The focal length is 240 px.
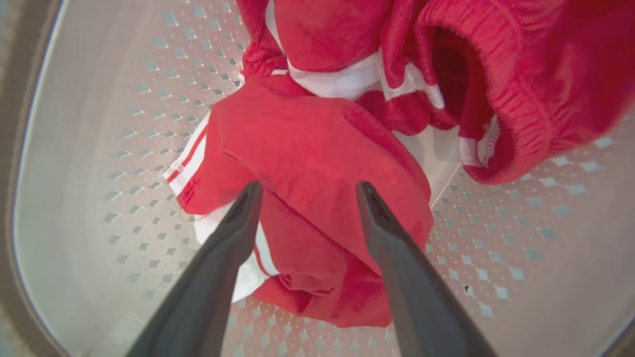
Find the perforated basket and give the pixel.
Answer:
(75, 148)

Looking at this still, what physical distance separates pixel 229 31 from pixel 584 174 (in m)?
0.217

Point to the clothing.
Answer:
[307, 139]

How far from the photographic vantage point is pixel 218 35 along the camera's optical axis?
16.6 centimetres

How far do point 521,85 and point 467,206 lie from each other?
84 millimetres

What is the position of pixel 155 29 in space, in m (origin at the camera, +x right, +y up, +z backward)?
(-0.087, 0.075, -0.125)

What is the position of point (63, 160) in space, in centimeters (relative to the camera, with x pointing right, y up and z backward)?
(-12.6, 0.5, -11.3)

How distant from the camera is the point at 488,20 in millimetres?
87

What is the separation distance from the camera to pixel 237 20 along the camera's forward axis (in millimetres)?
174

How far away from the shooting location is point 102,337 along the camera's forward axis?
0.114 metres

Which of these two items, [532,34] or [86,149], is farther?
[86,149]

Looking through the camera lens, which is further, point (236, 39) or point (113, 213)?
point (236, 39)

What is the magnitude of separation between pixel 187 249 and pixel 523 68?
0.742 feet

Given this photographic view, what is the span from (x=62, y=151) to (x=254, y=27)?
142mm

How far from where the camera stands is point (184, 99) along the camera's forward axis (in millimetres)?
169

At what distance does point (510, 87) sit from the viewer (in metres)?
0.094

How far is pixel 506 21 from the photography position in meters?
0.085

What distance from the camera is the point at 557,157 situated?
111 millimetres
